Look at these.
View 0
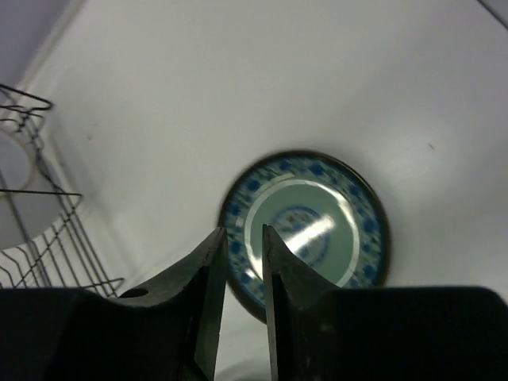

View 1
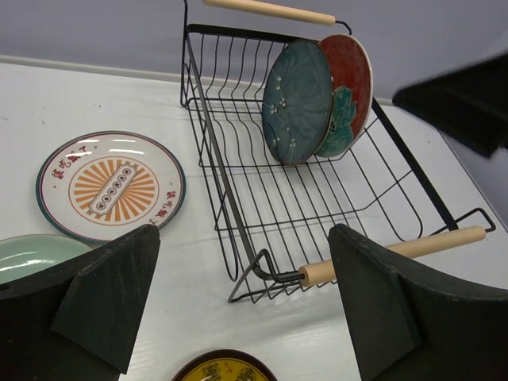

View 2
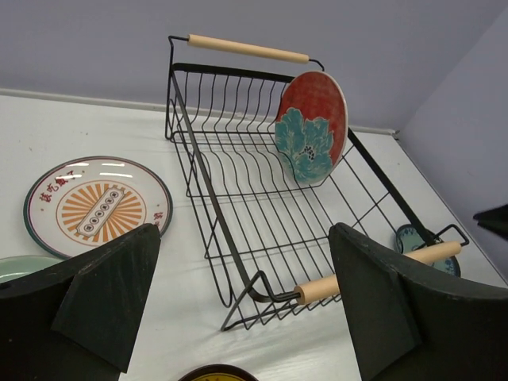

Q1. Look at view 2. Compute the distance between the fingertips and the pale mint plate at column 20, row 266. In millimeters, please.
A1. 367 mm

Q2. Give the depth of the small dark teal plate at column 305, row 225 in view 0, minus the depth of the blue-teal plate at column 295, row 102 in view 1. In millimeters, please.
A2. -256 mm

